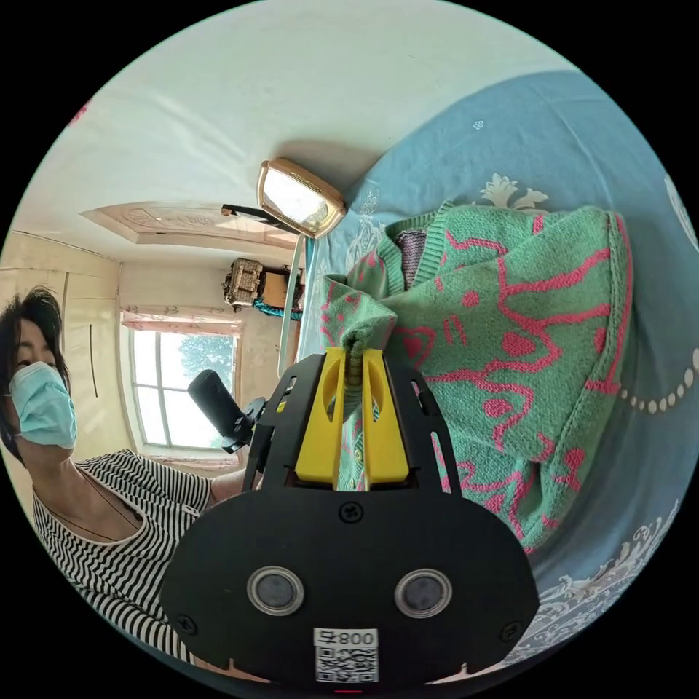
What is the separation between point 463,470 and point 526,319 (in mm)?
158

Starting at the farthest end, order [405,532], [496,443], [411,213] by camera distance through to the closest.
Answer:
[411,213], [496,443], [405,532]

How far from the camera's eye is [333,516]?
0.141 ft

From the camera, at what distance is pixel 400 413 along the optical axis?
78 mm

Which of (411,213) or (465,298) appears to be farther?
(411,213)

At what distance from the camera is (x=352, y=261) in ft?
1.732

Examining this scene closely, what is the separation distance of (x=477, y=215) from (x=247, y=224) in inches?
61.12

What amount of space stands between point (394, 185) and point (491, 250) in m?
0.325

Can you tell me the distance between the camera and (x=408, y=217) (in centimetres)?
31.5

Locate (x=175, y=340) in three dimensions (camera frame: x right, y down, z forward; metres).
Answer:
(-2.713, -0.217, 2.424)

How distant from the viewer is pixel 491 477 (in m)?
0.146

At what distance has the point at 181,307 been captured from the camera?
222.7cm

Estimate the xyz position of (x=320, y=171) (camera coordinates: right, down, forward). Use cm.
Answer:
(-10.5, -60.2, 50.6)

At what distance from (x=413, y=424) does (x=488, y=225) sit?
0.732ft

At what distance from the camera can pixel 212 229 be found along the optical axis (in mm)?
1252

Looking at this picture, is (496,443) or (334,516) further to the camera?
(496,443)

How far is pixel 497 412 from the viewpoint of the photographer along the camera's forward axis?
6.04 inches

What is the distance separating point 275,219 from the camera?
0.882 m

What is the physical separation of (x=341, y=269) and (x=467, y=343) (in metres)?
0.490

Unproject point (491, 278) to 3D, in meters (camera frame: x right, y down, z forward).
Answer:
(0.140, -0.077, 0.169)

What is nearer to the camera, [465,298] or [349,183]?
[465,298]

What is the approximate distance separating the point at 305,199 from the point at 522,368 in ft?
2.640

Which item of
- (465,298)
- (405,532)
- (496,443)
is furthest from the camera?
(465,298)
